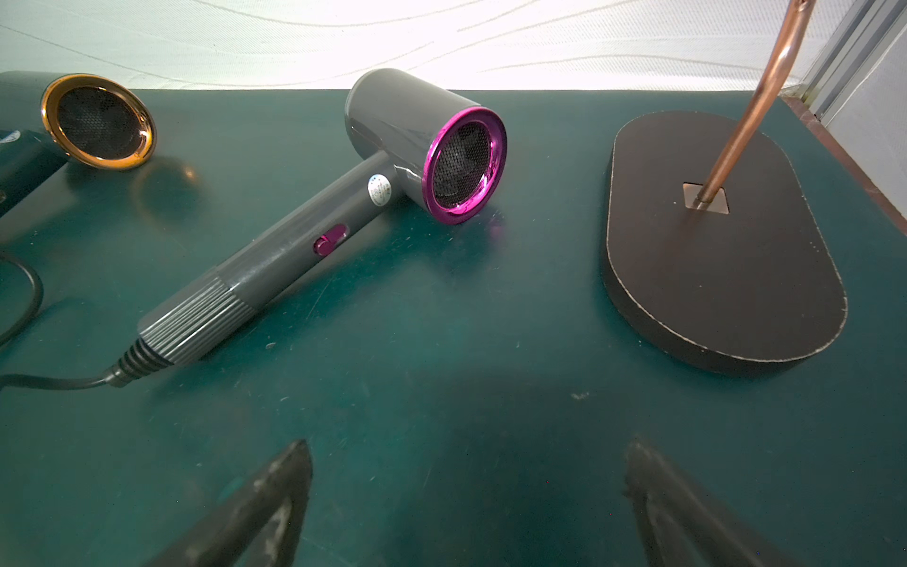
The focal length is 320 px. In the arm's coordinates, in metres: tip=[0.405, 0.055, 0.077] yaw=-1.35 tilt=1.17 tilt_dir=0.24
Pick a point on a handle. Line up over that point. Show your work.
Handle: pixel (222, 300)
Going straight down, the gripper lands at: (473, 496)
Offset right in the image ≈ -0.139 m
Offset up in the image ≈ 0.081 m
Image right, in the arm's axes = (cos(yaw), sin(yaw)) = (cos(-1.35), sin(-1.35)) = (0.219, -0.976)
Image up, in the arm's axes = (-sin(yaw), cos(yaw)) = (0.976, 0.219)
Move = offset right × image right + offset up × image up = -0.139 × (0.219, -0.976) + 0.081 × (0.976, 0.219) = (0.049, 0.153) m
New position = tip + move = (0.405, 0.055) + (0.049, 0.153) = (0.454, 0.208) m
Distance to move = √(0.049² + 0.153²) = 0.161 m
Lined up to begin with (within 0.02 m)? 0.161 ≥ 0.02, so no
